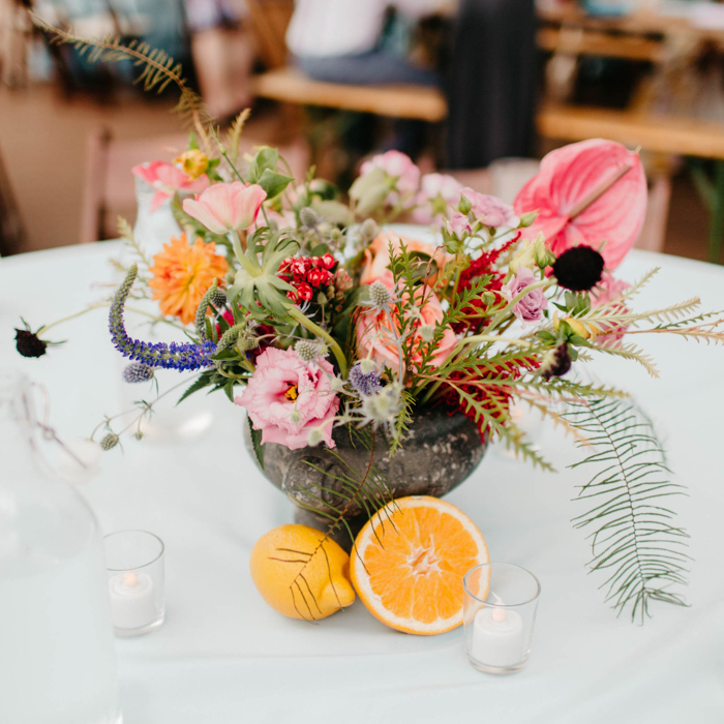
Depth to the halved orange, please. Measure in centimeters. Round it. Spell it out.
sixty-seven centimetres
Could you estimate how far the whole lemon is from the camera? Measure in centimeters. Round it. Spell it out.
sixty-six centimetres
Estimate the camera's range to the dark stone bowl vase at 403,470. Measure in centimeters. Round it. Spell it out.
sixty-nine centimetres
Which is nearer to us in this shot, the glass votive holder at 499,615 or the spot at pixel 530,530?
the glass votive holder at 499,615
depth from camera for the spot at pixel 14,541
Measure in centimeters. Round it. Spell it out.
fifty-five centimetres
